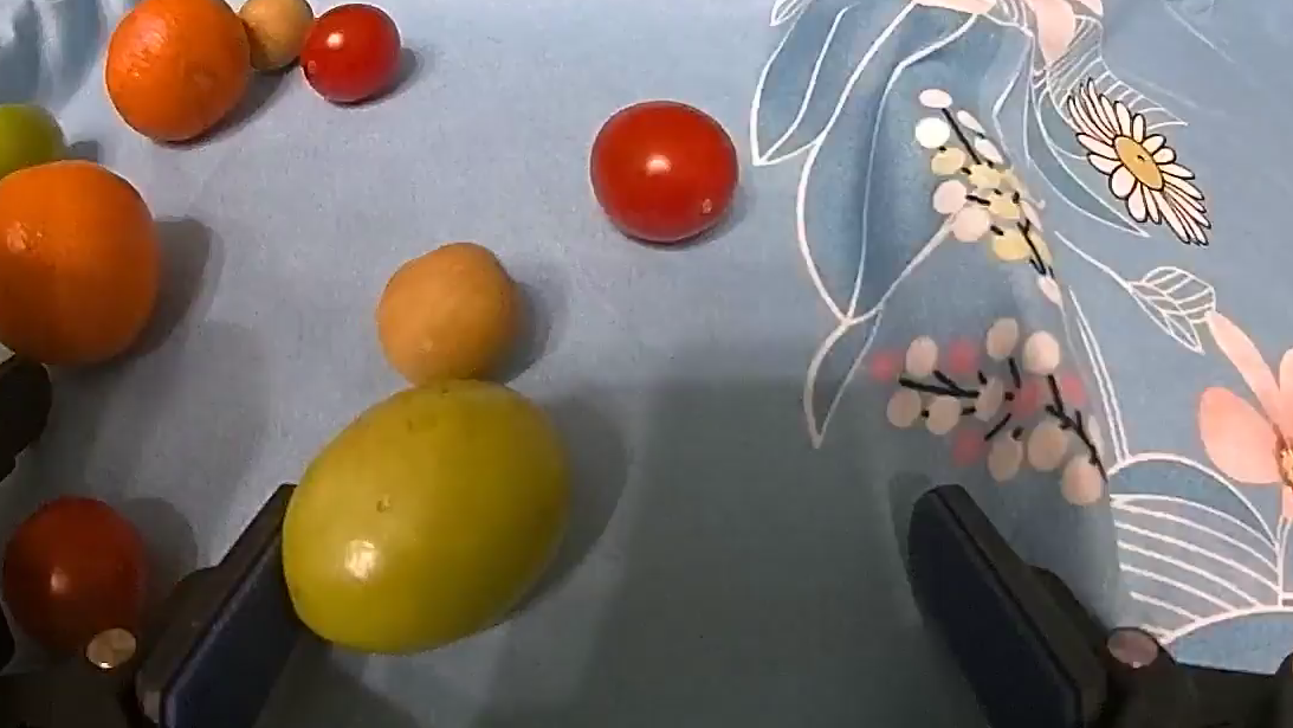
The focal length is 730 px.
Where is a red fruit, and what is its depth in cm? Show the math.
Pixel: (663, 169)
Edges: (590, 172), (737, 172)
Apparent span = 737 - 590 = 147 px
True span ~ 3.0 cm
Distance = focal length * true span / apparent span = 730 * 3.0 / 147 = 14.9 cm
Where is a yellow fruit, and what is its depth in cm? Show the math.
Pixel: (452, 303)
Edges: (376, 320), (519, 304)
Apparent span = sqrt((519 - 376)**2 + (320 - 304)**2) = 144 px
True span ~ 2.5 cm
Distance = focal length * true span / apparent span = 730 * 2.5 / 144 = 12.7 cm
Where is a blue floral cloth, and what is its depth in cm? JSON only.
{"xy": [1110, 127], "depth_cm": 21.0}
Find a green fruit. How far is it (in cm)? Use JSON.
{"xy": [426, 516], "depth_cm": 8.5}
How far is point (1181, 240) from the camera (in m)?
0.177
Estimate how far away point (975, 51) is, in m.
0.163
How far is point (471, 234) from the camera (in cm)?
15.9
